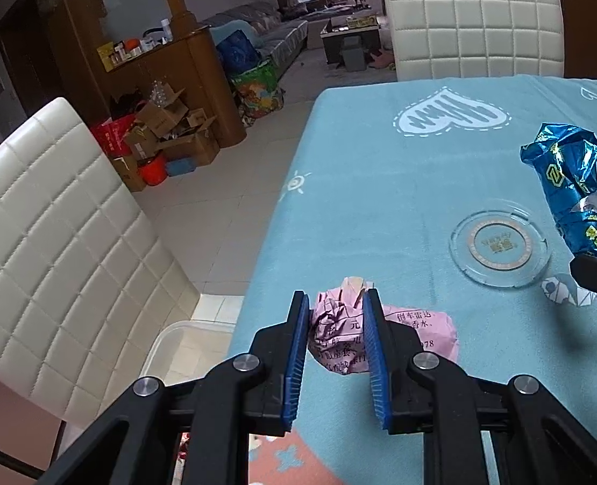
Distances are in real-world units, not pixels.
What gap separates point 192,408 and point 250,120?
2.600 meters

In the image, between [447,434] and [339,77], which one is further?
[339,77]

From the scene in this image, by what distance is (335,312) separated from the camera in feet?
0.428

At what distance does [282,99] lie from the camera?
2585mm

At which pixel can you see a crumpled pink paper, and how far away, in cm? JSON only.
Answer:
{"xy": [340, 334], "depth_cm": 12.1}

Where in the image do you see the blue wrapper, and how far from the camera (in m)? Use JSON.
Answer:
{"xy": [566, 172], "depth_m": 0.114}

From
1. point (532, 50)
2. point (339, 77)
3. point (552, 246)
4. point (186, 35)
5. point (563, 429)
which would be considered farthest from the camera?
point (339, 77)

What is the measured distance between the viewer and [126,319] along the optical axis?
51.3 centimetres

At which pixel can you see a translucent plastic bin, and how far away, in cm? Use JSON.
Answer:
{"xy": [189, 344], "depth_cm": 48.6}

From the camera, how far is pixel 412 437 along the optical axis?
0.161 metres

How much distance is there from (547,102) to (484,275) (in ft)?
1.173

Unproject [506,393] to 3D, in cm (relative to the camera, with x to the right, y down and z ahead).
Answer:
(4.8, 3.8, 6.2)

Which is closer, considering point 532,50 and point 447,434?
point 447,434

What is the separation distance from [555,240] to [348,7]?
506.3 cm

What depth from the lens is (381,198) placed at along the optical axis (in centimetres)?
31.3

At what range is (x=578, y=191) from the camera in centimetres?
11.0

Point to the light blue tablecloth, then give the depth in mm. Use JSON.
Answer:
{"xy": [389, 184], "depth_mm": 324}

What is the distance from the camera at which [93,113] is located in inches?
81.92

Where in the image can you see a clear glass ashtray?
(499, 248)

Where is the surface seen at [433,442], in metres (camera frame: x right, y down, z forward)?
(0.025, 0.040, 0.052)

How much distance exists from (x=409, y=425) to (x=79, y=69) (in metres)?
2.768

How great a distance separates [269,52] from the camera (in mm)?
2741
